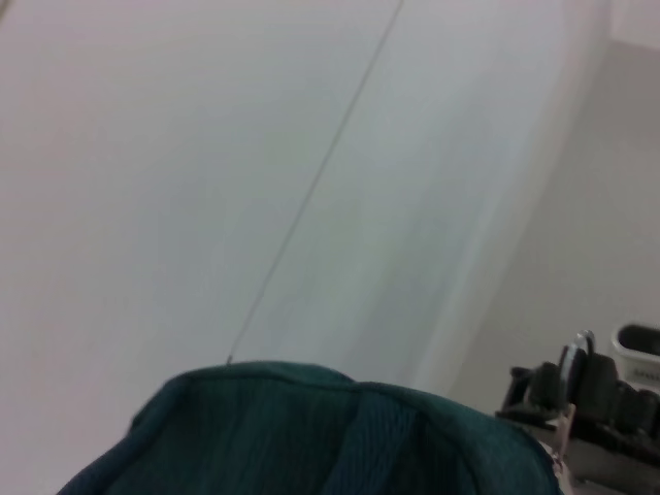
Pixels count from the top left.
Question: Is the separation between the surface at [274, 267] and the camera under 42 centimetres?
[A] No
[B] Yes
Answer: A

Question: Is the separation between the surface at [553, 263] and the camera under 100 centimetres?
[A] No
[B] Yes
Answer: A

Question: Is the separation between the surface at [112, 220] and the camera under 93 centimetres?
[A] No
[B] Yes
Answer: B

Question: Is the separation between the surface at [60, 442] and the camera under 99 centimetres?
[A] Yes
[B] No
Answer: A

